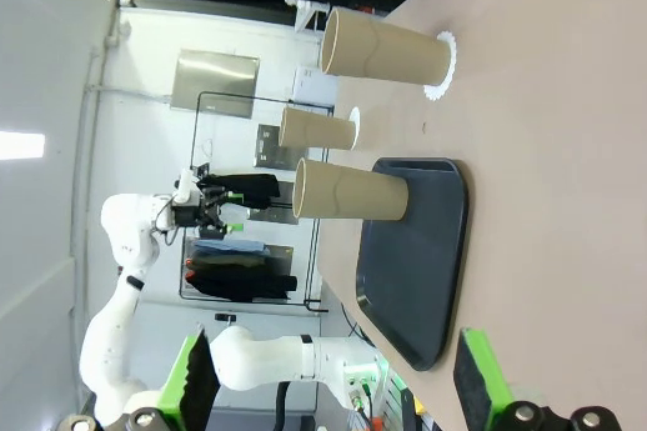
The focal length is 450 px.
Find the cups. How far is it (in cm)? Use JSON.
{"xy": [385, 46], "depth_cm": 52.8}
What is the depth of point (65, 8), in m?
2.681
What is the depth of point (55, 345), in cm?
324.5
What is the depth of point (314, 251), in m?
4.435
